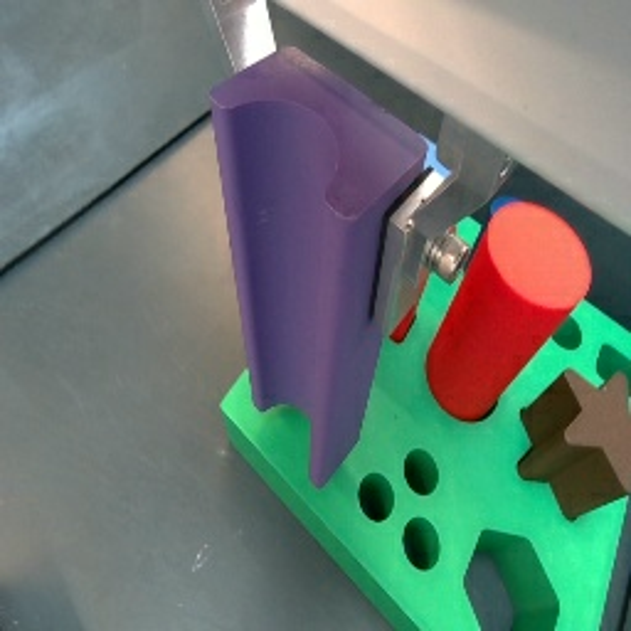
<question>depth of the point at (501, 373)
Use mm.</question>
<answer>210 mm</answer>
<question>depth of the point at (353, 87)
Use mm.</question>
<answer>117 mm</answer>
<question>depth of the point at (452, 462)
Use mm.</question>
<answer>243 mm</answer>
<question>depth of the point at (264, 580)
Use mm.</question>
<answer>255 mm</answer>
